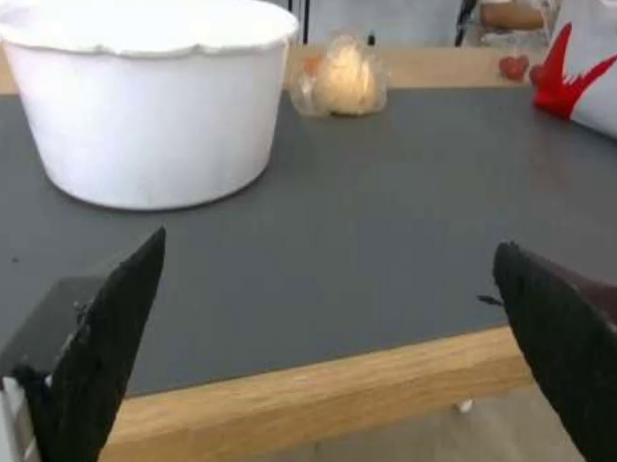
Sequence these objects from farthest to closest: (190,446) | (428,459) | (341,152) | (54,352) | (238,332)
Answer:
(428,459)
(341,152)
(238,332)
(190,446)
(54,352)

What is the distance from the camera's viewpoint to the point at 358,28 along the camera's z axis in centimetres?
318.1

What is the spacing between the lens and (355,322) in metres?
0.240

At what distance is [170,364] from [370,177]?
0.231 m

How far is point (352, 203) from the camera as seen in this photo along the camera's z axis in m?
0.343

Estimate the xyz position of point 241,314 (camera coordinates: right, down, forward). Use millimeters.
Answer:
(-37, 35, 235)

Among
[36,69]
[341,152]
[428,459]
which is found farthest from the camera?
[428,459]

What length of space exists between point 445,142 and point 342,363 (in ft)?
0.988

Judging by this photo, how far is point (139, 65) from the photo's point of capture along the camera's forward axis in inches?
10.07

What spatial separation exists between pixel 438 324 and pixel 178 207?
0.188 meters

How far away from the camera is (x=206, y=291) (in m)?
0.246

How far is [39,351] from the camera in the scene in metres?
0.078

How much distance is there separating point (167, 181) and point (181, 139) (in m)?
0.026

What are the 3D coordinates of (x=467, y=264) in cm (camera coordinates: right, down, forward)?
(10.6, 1.7, 29.2)

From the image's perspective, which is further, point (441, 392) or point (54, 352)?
point (441, 392)

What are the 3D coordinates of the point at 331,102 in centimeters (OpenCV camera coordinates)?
(2.4, -10.7, 48.5)

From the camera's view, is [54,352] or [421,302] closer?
[54,352]

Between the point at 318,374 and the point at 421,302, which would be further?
the point at 421,302

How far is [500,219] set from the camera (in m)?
0.343

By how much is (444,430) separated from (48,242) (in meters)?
1.110

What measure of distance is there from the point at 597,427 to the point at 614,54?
48.6 cm

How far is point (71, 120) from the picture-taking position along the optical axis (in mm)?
275

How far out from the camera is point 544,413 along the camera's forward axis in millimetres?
1229
